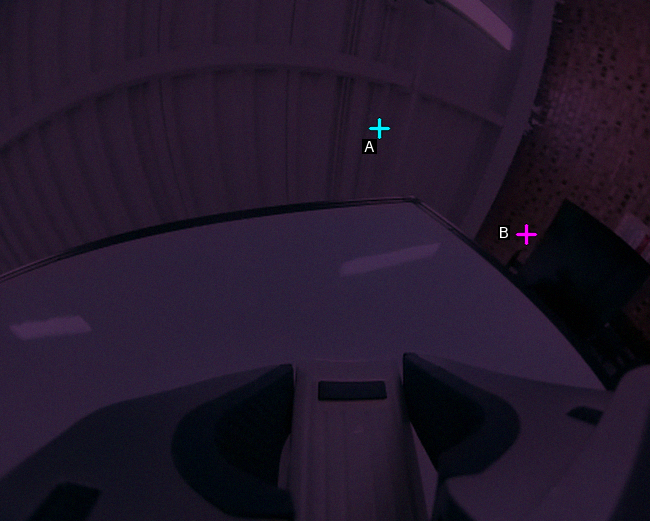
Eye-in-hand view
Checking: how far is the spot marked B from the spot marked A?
Approximately 1.64 meters
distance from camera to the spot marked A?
Approximately 1.31 meters
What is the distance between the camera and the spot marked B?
Approximately 1.37 meters
